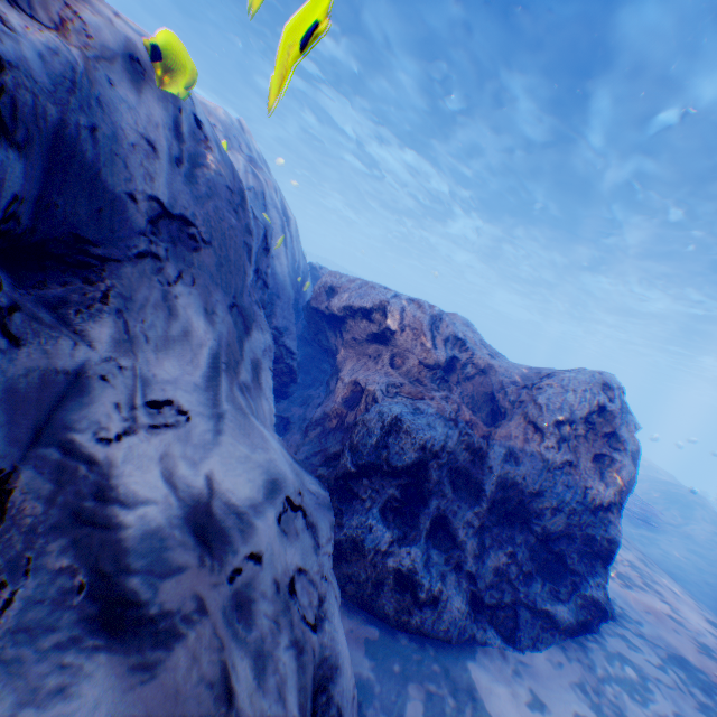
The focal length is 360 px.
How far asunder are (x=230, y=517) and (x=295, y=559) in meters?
0.55

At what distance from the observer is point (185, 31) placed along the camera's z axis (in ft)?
64.6

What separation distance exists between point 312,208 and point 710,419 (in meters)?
88.3

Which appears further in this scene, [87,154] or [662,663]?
[662,663]

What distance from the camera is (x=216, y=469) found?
2.04m

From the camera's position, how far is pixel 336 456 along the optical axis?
13.4 feet

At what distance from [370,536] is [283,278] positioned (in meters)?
4.58

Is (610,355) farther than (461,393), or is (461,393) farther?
(610,355)

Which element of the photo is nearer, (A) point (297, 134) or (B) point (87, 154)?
(B) point (87, 154)

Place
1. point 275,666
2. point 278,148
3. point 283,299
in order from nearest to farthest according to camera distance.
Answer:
point 275,666, point 283,299, point 278,148

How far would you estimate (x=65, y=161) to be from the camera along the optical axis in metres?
2.00

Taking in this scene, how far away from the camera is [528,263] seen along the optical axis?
31.3 m

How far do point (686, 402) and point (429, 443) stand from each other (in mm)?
86983

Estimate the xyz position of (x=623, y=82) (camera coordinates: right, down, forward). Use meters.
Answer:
(8.18, -8.53, 11.07)

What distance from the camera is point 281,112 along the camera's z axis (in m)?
24.1

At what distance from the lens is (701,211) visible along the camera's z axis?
1505cm

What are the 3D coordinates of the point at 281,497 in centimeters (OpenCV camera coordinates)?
(-47, 86, 221)

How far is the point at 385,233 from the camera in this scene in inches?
1734

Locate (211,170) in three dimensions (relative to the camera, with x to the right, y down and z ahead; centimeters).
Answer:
(-131, -167, 318)

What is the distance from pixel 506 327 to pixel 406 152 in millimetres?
63136

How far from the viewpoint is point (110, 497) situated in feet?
5.35

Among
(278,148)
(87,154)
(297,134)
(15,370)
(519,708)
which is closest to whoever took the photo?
(15,370)

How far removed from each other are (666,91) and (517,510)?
13875 millimetres
